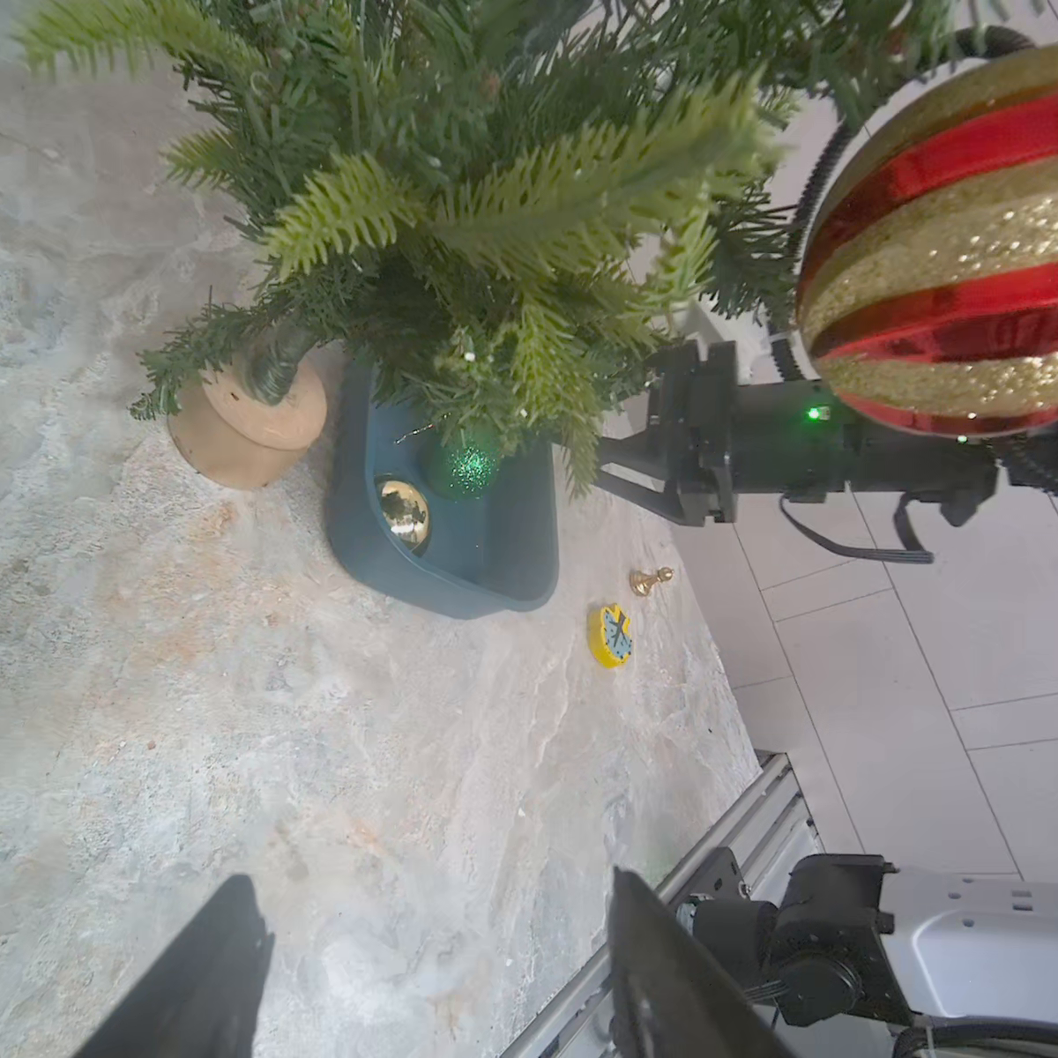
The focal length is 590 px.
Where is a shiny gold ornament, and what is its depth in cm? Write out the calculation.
Location: (400, 494)
Opposite edges: (388, 475), (425, 549)
Size in pixels = √((425 − 388)² + (549 − 475)²) = 83 px
Actual size ≈ 5.5 cm
Distance from the camera = focal length × actual size / size in pixels = 590 × 5.5 / 83 = 39.1 cm
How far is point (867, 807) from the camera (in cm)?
64.3
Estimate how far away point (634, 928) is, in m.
0.081
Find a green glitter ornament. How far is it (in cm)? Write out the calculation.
Location: (453, 479)
Opposite edges: (424, 465), (499, 465)
Size in pixels = 499 − 424 = 75 px
Actual size ≈ 5.5 cm
Distance from the camera = focal length × actual size / size in pixels = 590 × 5.5 / 75 = 43.3 cm
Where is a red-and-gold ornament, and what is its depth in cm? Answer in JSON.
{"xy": [1029, 229], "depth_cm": 13.3}
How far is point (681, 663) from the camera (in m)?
0.611
